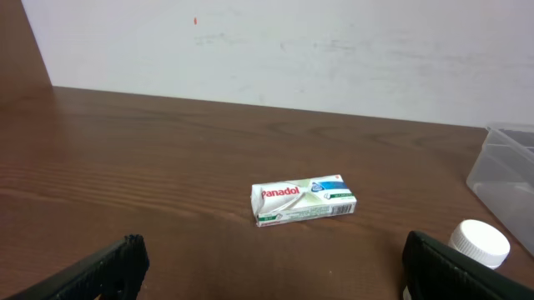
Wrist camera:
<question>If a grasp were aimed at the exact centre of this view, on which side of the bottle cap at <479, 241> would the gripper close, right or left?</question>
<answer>Left</answer>
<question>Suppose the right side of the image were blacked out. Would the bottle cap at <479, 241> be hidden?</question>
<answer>Yes</answer>
